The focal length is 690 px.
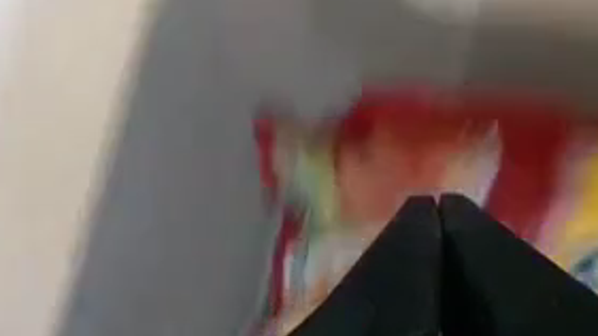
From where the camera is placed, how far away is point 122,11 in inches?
8.73

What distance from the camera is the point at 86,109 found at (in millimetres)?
216

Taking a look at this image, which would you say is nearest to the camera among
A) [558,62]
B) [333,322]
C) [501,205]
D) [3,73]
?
[333,322]

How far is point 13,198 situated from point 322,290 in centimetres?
11.4

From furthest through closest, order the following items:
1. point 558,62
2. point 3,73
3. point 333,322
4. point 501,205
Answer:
point 3,73
point 558,62
point 501,205
point 333,322

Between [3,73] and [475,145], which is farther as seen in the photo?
[3,73]

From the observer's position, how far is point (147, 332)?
192 millimetres

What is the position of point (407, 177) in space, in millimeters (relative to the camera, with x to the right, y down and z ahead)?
(23, 2, 141)

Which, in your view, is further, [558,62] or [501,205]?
[558,62]

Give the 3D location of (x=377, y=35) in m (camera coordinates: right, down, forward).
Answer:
(0.024, -0.040, 0.201)

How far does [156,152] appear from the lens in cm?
20.7

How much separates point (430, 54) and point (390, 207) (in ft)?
0.236

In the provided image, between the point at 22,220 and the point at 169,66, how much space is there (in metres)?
0.061

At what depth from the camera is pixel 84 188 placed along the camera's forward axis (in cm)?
20.9

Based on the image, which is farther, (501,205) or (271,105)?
(271,105)

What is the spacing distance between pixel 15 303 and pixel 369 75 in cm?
11.8

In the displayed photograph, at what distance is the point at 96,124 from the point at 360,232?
0.348ft

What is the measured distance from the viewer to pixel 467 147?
5.56 inches

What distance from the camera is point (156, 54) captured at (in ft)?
0.707

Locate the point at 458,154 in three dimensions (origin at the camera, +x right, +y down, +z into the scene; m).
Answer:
(0.033, -0.003, 0.141)

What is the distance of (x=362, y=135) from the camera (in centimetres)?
14.9

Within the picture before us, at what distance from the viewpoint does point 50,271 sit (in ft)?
0.672
